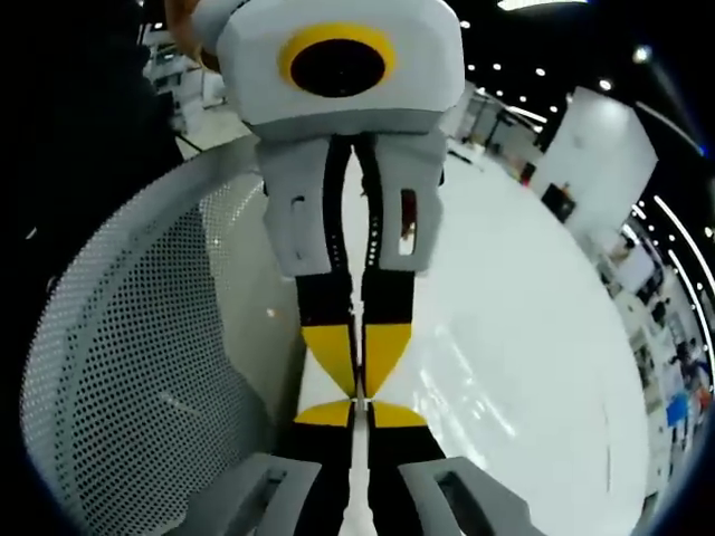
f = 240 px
Q: How much distance separates the camera from point (427, 295)?
A: The camera is 29.2 centimeters from point (427, 295).
Q: How much distance separates the camera from point (476, 446)?
A: The camera is 17.7 centimeters from point (476, 446).
Q: How much distance separates the camera from point (373, 262)?
A: The camera is 9.6 centimeters from point (373, 262).
Q: How much distance separates the camera from point (174, 231)?
A: The camera is 12.6 centimeters from point (174, 231).
Q: How much distance separates the camera from point (401, 336)?
A: The camera is 9.9 centimeters from point (401, 336).
Q: How much distance separates the camera from point (556, 254)?
A: The camera is 58.4 centimeters from point (556, 254).
